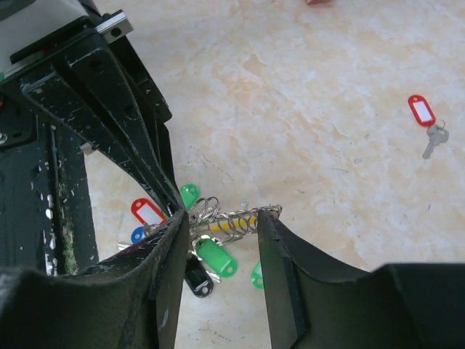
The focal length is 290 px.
Which word wrongly describes where the green-tagged key at (213, 254) is relative to the red-tagged key at (420, 108), right or left?
Right

Is it accurate to tell a viewer of this photo that the green tag at (189, 190) sits on the left side of the red-tagged key at (420, 108)?
Yes

